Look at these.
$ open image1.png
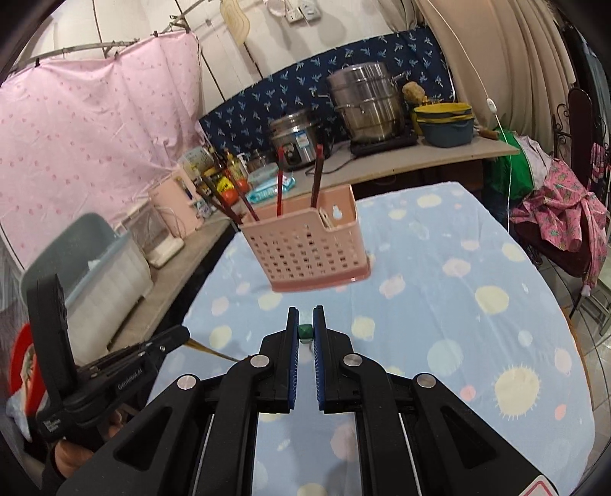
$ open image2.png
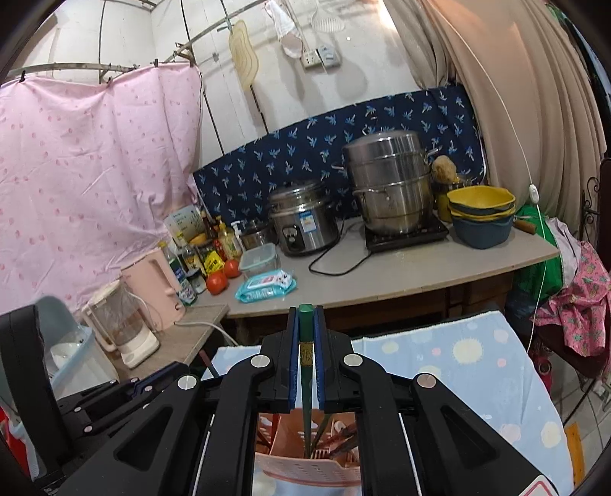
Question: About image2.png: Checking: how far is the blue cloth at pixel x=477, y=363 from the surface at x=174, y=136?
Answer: 1413 millimetres.

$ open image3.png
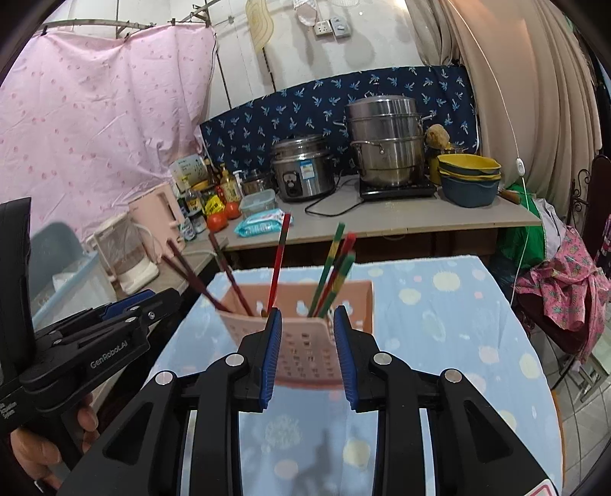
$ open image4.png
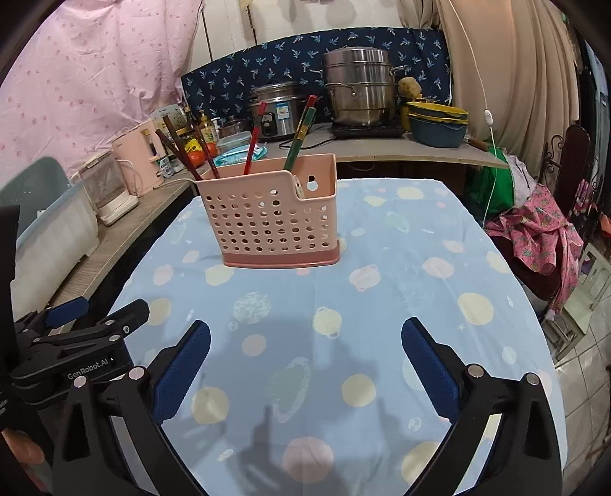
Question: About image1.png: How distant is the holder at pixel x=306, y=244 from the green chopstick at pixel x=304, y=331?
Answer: 253 millimetres.

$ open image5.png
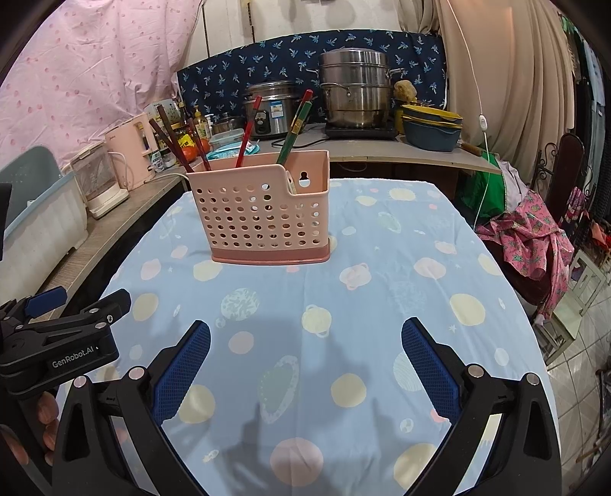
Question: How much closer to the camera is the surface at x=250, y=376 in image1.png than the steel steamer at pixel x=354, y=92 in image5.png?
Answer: 610 millimetres.

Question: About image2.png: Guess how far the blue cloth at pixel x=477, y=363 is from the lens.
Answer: 308 millimetres.

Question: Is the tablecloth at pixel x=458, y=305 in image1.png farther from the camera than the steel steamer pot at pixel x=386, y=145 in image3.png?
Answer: No.

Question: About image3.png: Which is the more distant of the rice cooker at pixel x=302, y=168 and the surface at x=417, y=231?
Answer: The rice cooker at pixel x=302, y=168.

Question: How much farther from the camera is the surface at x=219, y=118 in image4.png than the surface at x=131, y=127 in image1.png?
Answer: 356 millimetres.

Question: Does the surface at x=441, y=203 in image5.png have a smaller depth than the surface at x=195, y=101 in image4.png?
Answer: Yes.

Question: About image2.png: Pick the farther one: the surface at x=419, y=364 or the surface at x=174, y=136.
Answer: The surface at x=174, y=136.

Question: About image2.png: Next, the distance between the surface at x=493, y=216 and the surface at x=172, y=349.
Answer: 951 millimetres.

